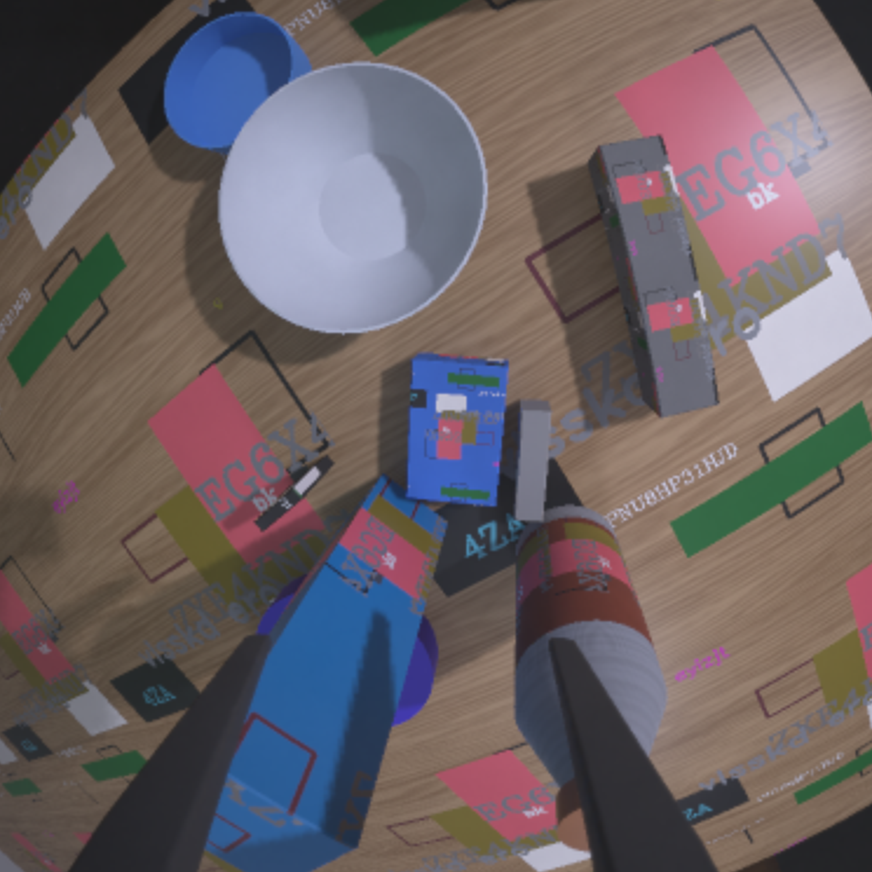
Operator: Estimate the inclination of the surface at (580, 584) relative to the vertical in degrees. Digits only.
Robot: 0
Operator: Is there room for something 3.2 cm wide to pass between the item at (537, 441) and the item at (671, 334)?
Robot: Yep.
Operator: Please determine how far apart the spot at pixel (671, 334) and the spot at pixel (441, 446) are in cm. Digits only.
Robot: 12.0
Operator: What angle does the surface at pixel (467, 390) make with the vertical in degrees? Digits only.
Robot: 90
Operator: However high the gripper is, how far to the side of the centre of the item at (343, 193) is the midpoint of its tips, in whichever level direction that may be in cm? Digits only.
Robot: 13.0
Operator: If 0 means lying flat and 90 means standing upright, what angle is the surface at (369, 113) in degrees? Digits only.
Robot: 53
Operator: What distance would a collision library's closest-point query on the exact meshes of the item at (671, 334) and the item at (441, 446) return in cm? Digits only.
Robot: 6.3
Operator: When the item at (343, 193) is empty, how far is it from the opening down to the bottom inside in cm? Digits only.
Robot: 4.7
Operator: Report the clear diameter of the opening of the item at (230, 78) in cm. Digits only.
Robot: 7.3
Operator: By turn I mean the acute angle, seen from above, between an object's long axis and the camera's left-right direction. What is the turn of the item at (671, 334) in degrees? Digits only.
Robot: 74
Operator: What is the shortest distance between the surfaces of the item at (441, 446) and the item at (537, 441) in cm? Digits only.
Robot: 0.8
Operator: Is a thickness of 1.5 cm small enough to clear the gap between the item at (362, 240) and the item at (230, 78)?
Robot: Nope.
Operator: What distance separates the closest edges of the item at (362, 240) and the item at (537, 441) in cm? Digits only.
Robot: 7.0
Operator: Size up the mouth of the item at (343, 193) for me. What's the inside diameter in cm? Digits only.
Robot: 11.7
